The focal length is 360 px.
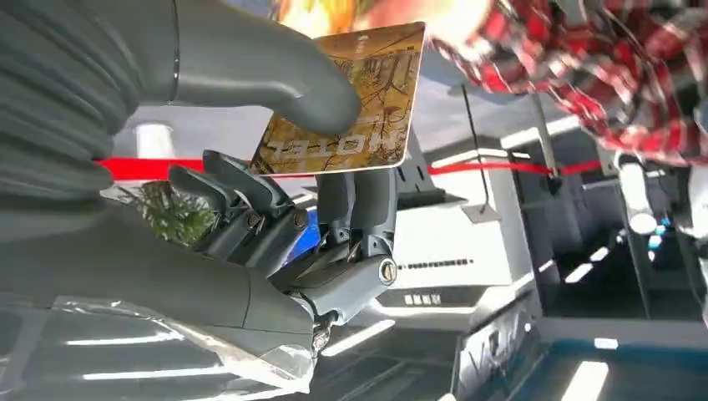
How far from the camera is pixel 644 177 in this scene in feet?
4.868

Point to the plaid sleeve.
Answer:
[601,75]

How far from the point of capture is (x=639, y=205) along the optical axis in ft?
4.857

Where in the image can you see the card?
[368,93]

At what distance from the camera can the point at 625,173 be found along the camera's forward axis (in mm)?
1500

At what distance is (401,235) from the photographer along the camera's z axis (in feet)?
17.135

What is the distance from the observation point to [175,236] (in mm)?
2671
